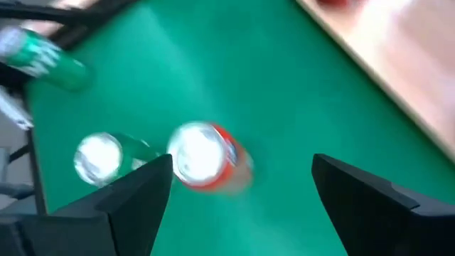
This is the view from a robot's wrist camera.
TCP vertical move in camera frame for the green-labelled can seen at (30, 53): up
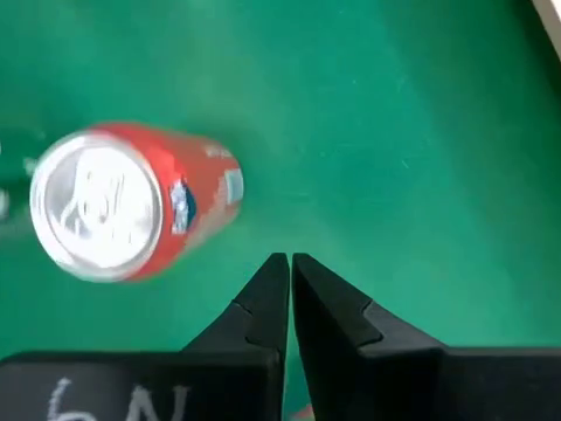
TCP vertical move in camera frame for the red cola can seen at (138, 185): up
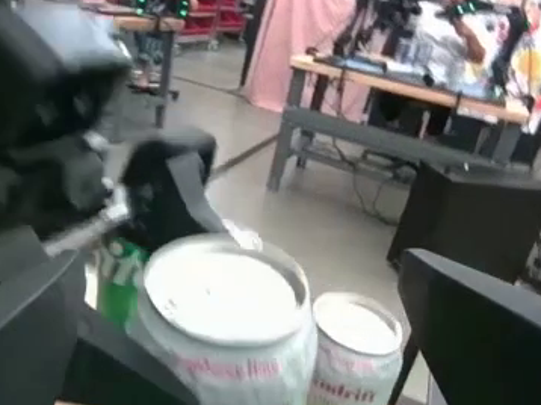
TCP vertical move in camera frame for the can seen at (221, 321): down
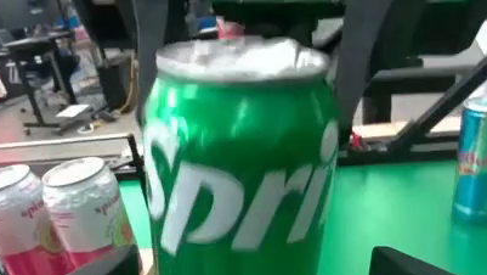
TCP vertical move in camera frame for the green-labelled can seen at (242, 128): up
